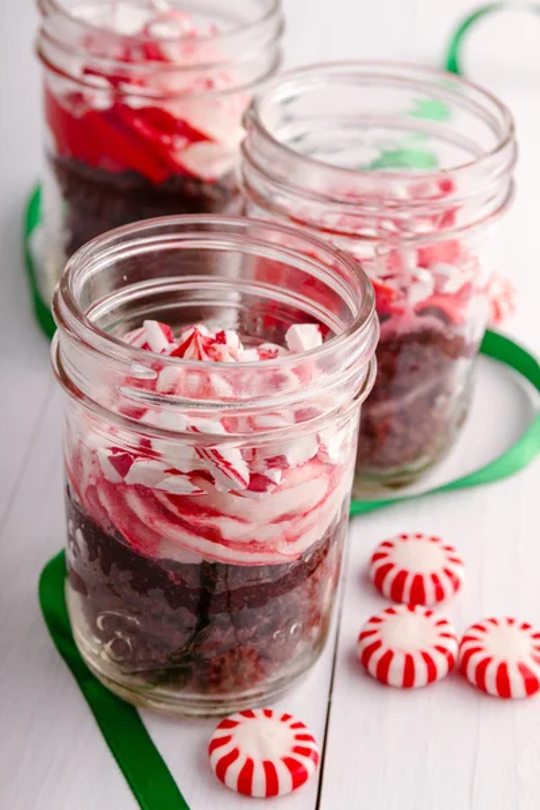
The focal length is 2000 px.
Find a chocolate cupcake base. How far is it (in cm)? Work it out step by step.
Pixel: (197, 621)
Edges: (70, 610), (327, 629)
Size in pixels = √((327 − 70)² + (629 − 610)²) = 258 px
Physical size ≈ 5.9 cm
Distance from the camera = focal length × physical size / size in pixels = 2000 × 5.9 / 258 = 45.7 cm
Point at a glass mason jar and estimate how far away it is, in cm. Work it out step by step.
Pixel: (207, 455)
Edges: (195, 710), (223, 220)
Size in pixels = √((223 − 195)² + (710 − 220)²) = 491 px
Physical size ≈ 11.0 cm
Distance from the camera = focal length × physical size / size in pixels = 2000 × 11.0 / 491 = 44.8 cm
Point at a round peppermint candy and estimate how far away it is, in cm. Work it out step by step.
Pixel: (263, 752)
Edges: (208, 748), (317, 758)
Size in pixels = √((317 − 208)² + (758 − 748)²) = 109 px
Physical size ≈ 2.5 cm
Distance from the camera = focal length × physical size / size in pixels = 2000 × 2.5 / 109 = 45.9 cm
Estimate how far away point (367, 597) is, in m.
0.51
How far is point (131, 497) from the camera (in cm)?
43.6
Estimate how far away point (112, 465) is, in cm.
43.8
